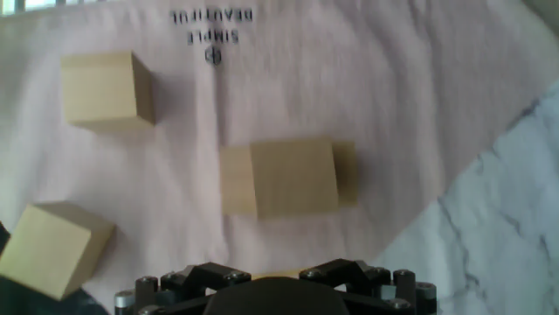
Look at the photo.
the spot at pixel (x=427, y=66) range from camera = 41.2 centimeters
the spot at pixel (x=238, y=206) depth (from camera) = 33.4 centimeters
the spot at pixel (x=34, y=124) distance from lens = 38.4 centimeters
distance the spot at pixel (x=263, y=16) to the spot at pixel (x=234, y=231) = 21.9 centimeters
camera range to the spot at pixel (x=313, y=223) = 39.4 centimeters
measured depth of the spot at pixel (x=234, y=231) = 38.9 centimeters
d(the spot at pixel (x=313, y=223), the spot at pixel (x=238, y=206)) = 9.4 centimeters
the spot at pixel (x=263, y=16) depth (from camera) = 40.4 centimeters
